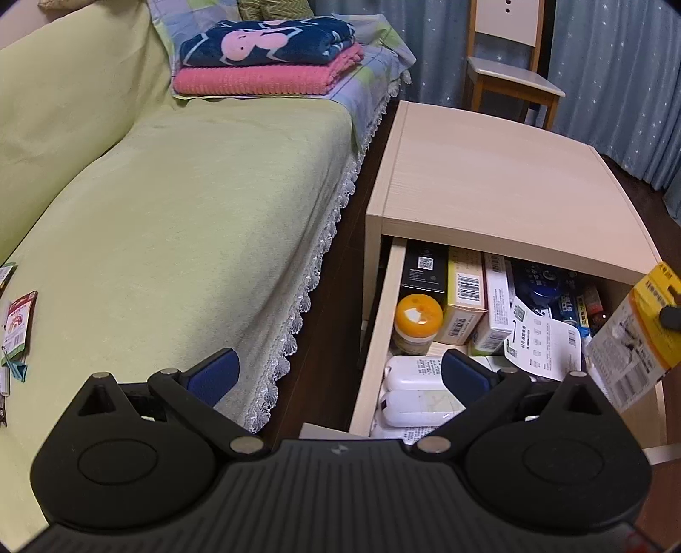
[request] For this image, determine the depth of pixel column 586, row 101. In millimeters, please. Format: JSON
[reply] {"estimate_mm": 999}
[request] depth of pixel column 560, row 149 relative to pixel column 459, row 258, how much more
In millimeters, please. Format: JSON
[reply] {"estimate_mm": 95}
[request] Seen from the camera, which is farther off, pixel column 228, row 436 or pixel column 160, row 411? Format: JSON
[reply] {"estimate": "pixel column 160, row 411"}
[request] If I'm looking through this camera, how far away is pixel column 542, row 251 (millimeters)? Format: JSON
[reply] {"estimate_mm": 284}
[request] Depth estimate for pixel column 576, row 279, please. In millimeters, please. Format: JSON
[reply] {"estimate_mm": 348}
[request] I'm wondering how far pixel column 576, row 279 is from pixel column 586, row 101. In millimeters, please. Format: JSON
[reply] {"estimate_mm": 1330}
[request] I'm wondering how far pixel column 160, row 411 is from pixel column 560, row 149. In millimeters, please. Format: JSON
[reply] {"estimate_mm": 600}
